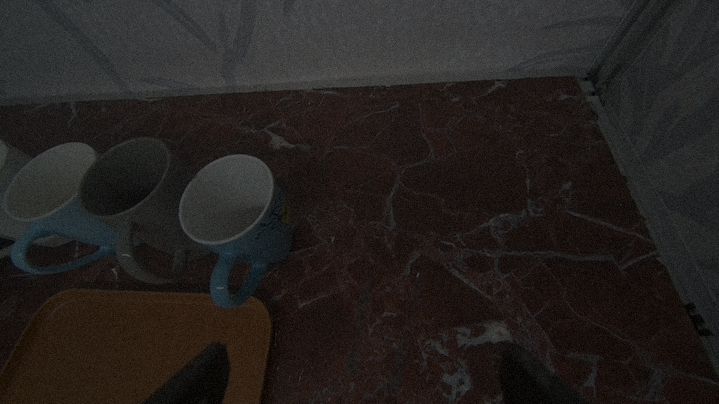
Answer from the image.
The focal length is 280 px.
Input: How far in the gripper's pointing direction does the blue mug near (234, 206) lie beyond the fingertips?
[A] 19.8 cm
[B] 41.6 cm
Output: [A] 19.8 cm
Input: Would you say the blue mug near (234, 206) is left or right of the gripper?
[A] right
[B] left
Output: [B] left
